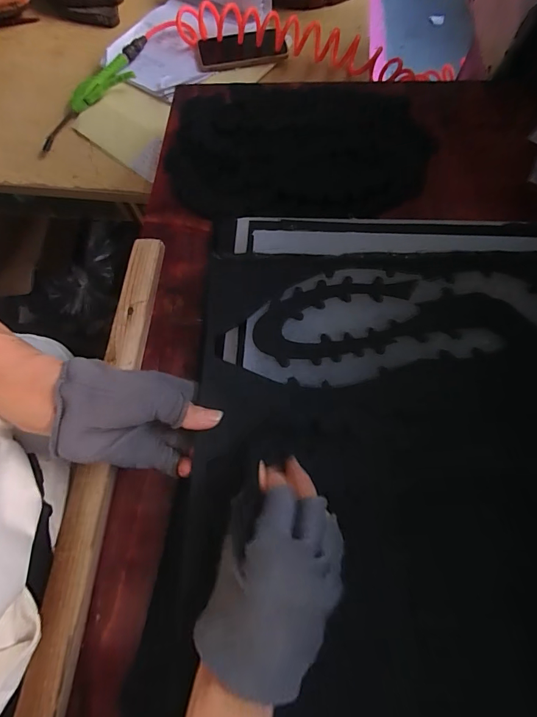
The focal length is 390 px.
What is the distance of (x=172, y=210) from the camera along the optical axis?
464mm

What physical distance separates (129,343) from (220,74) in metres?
0.516

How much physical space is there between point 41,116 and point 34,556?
2.116ft

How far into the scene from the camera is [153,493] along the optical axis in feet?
1.321

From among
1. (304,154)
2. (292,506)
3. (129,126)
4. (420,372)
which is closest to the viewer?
(292,506)

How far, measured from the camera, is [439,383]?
34.6 cm

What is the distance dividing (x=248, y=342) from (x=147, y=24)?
691mm

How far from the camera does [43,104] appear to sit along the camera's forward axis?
59.6 centimetres

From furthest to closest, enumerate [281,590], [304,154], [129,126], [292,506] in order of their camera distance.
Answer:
1. [129,126]
2. [304,154]
3. [292,506]
4. [281,590]

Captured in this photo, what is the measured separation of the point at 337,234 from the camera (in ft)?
1.236

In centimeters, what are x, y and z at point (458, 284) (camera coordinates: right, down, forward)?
(17.7, -7.3, 35.7)

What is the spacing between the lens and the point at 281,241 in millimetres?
374

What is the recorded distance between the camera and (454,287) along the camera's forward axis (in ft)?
1.166

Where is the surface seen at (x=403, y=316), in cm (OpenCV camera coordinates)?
(12.3, -4.3, 35.4)

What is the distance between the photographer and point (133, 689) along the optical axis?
1.200ft

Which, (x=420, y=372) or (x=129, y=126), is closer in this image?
(x=420, y=372)

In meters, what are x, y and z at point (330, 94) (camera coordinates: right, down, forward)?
(0.082, -0.350, 0.447)

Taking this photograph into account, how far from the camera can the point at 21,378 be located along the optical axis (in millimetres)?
285

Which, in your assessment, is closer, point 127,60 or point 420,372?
point 420,372

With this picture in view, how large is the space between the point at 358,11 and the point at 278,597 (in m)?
0.918

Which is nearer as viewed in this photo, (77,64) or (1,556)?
(1,556)

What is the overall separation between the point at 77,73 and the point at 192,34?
0.755 feet

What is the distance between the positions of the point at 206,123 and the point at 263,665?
51.2 cm
